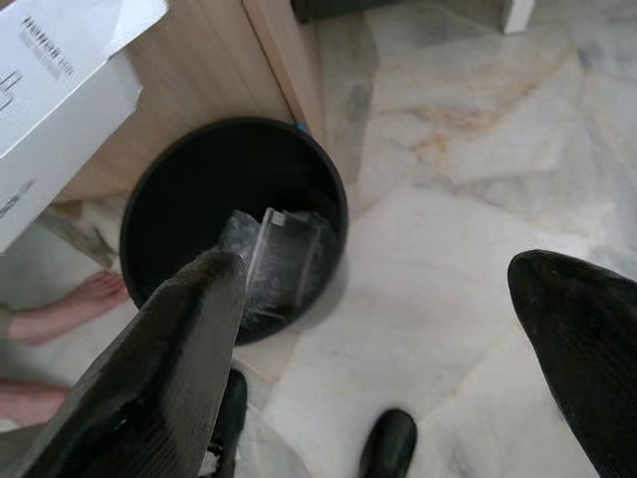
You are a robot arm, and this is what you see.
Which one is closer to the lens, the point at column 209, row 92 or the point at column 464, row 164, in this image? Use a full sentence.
Weighing the point at column 209, row 92 against the point at column 464, row 164 for camera distance, the nearer is the point at column 209, row 92.
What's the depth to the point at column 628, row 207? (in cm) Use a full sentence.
From the viewpoint of this photo, the point at column 628, row 207 is 66.7 cm away.
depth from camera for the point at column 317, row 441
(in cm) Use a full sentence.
The range from the camera to the point at column 317, row 441 is 66.9 cm.
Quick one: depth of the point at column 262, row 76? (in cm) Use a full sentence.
The distance from the camera to the point at column 262, row 76 is 50.7 cm.
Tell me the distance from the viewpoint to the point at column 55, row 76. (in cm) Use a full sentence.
The distance between the camera and the point at column 55, row 76 comes out to 29.6 cm.
